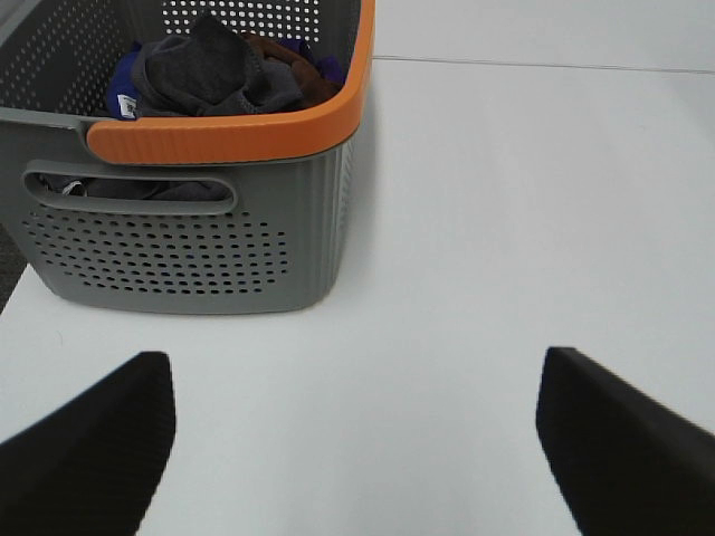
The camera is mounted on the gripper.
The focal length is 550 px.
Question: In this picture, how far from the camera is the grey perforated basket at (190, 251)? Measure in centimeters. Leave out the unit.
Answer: 36.4

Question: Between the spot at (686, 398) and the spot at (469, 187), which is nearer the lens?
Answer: spot at (686, 398)

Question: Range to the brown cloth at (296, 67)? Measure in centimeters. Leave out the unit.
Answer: 51.7

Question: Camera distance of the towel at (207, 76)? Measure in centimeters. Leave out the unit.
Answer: 46.6

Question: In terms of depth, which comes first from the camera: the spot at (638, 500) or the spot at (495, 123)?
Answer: spot at (638, 500)

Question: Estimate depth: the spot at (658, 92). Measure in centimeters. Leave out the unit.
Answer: 68.3

